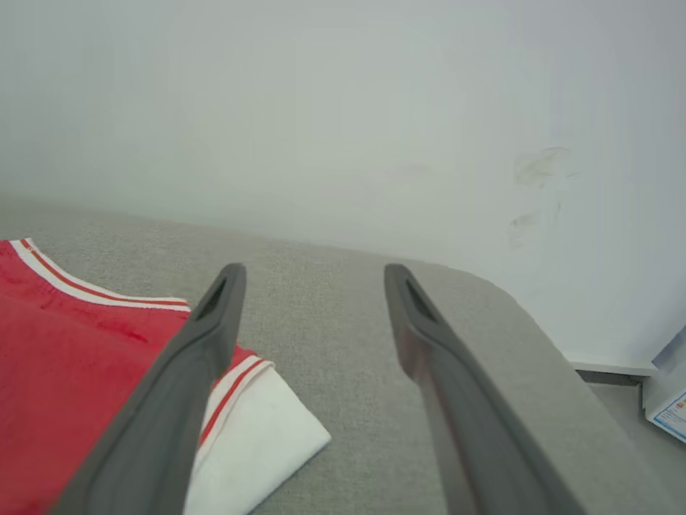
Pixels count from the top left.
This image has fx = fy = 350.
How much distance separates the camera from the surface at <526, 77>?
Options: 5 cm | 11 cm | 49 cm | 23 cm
49 cm
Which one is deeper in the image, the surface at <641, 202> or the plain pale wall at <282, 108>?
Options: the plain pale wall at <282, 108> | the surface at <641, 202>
the surface at <641, 202>
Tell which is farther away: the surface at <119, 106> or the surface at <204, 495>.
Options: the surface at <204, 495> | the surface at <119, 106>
the surface at <119, 106>
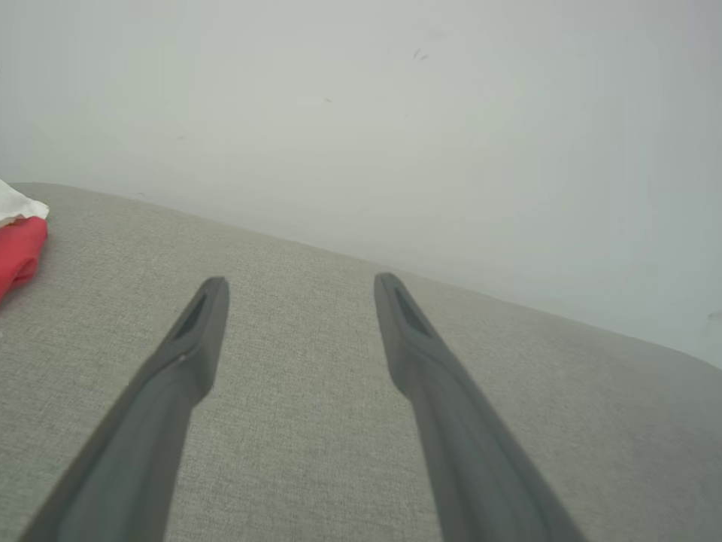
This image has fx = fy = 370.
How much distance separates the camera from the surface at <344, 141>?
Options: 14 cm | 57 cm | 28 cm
57 cm
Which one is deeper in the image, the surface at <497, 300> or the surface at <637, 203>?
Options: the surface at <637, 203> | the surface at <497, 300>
the surface at <637, 203>
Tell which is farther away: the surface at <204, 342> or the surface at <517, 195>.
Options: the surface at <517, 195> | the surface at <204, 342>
the surface at <517, 195>
